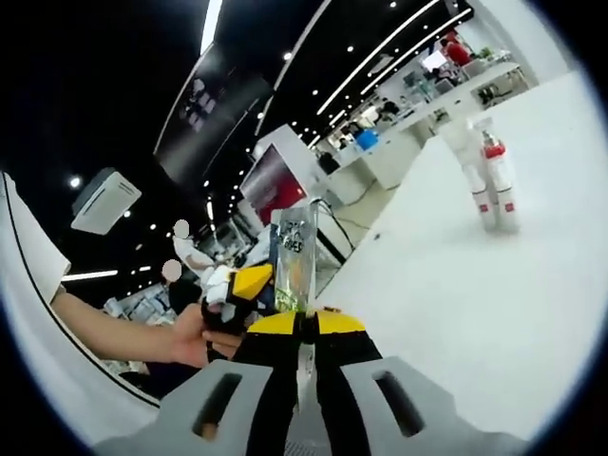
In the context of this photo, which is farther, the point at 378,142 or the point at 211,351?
the point at 378,142

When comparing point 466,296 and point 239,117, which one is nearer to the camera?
point 466,296

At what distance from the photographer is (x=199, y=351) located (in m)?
0.221

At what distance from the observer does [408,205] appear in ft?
1.842

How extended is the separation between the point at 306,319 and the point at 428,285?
27.7cm

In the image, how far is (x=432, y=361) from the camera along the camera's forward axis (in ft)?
0.547

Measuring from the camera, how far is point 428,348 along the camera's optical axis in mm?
188

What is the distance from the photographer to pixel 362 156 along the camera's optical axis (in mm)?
2837

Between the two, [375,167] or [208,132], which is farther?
[375,167]

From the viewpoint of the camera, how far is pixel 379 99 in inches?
171.38

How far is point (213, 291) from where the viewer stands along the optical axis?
0.212m

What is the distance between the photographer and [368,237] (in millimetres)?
580

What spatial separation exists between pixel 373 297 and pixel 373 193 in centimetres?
336.9

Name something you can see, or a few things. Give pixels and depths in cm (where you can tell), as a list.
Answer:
- flat clear sachet (294, 252)
- white table (456, 313): 19.5 cm

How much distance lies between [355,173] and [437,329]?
147.39 inches

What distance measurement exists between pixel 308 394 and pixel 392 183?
3099 mm

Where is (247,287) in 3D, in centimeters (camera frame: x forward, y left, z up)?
(18.5, 5.7, -6.2)

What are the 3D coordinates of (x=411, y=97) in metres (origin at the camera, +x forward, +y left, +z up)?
(3.921, -2.752, 3.305)
